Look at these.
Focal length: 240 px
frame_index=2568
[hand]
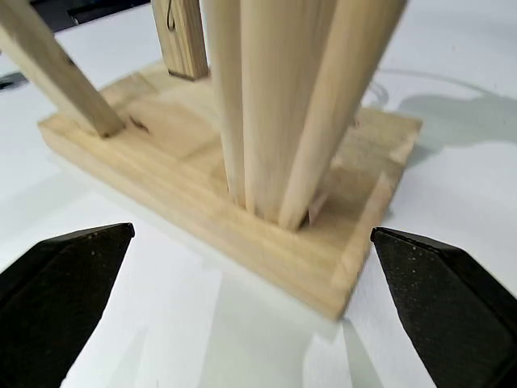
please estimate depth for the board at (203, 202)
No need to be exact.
Approximately 13 centimeters.
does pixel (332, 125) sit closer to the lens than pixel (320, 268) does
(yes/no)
Yes.
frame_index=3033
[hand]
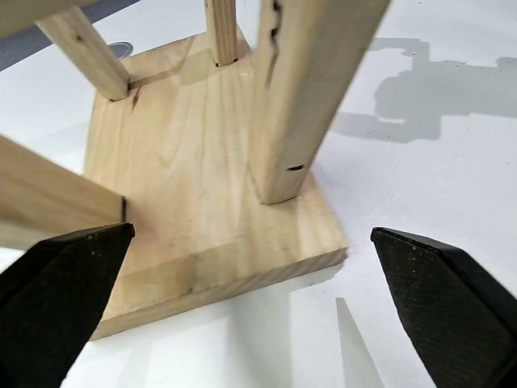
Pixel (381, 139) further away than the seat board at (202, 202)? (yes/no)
Yes.
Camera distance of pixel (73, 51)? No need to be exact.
Approximately 16 centimeters.
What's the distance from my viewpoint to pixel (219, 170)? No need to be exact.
Approximately 15 centimeters.
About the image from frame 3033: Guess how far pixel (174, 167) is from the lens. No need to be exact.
Approximately 16 centimeters.
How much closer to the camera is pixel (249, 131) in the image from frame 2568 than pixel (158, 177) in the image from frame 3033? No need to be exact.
7 centimeters.
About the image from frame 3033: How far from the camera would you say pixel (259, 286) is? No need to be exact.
Approximately 13 centimeters.
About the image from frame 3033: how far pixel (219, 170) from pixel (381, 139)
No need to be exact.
Approximately 12 centimeters.
